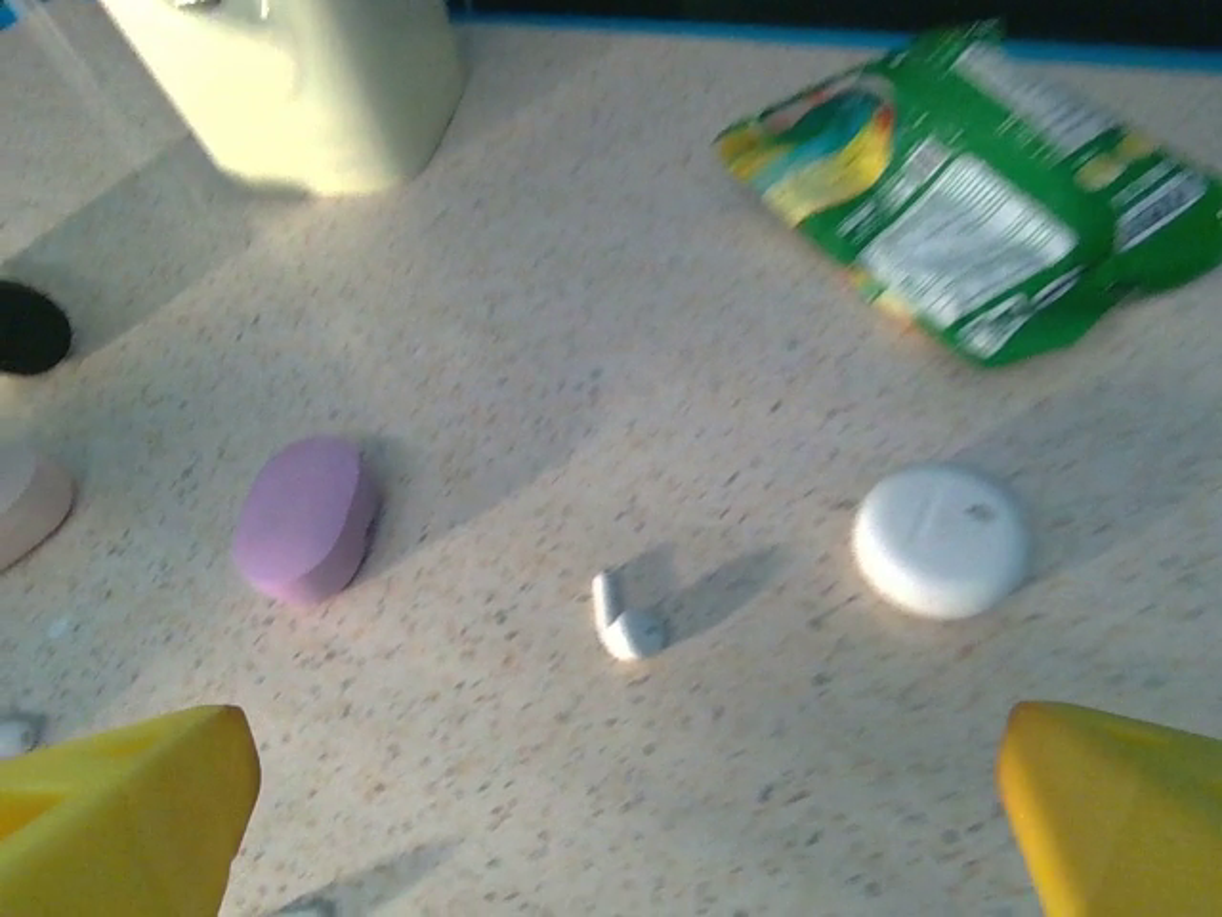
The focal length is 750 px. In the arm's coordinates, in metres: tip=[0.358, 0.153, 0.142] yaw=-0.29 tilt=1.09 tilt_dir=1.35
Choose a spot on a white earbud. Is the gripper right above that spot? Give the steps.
White earbud: at (629, 619)
Spot straight below the gripper: (685, 880)
Gap right in the picture ≈ -0.013 m
Gap up in the picture ≈ 0.069 m
Picture right, in the arm's axes = (cos(yaw), sin(yaw)) = (cos(-0.29), sin(-0.29)) = (0.958, -0.286)
Picture up, in the arm's axes = (-sin(yaw), cos(yaw)) = (0.286, 0.958)
Move = gap right * picture right + gap up * picture up = -0.013 * (0.958, -0.286) + 0.069 * (0.286, 0.958) = (0.007, 0.070) m
New position = tip + move = (0.358, 0.153) + (0.007, 0.070) = (0.365, 0.223) m
Length of the move = sqrt(0.007^2 + 0.070^2) = 0.070 m
Lined up (within 0.02 m)? 0.070 >= 0.02, so no
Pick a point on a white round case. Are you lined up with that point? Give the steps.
White round case: at (940, 541)
Spot straight below the gripper: (685, 880)
Gap right in the picture ≈ 0.080 m
Gap up in the picture ≈ 0.084 m
Picture right, in the arm's axes = (cos(yaw), sin(yaw)) = (cos(-0.29), sin(-0.29)) = (0.958, -0.286)
Picture up, in the arm's axes = (-sin(yaw), cos(yaw)) = (0.286, 0.958)
Move = gap right * picture right + gap up * picture up = 0.080 * (0.958, -0.286) + 0.084 * (0.286, 0.958) = (0.101, 0.058) m
New position = tip + move = (0.358, 0.153) + (0.101, 0.058) = (0.459, 0.211) m
Length of the move = sqrt(0.101^2 + 0.058^2) = 0.116 m
Lined up (within 0.02 m)? 0.116 >= 0.02, so no
